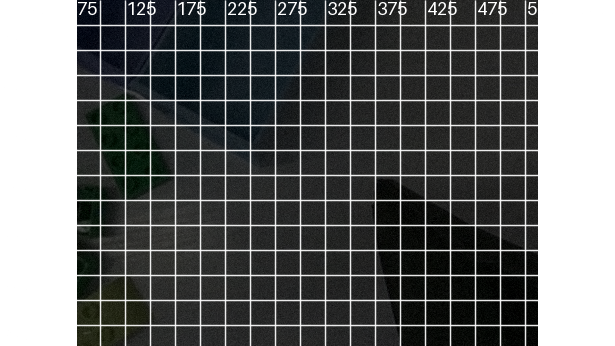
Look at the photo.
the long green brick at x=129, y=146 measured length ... 6 cm
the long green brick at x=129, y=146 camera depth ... 34 cm
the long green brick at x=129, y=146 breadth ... 3 cm
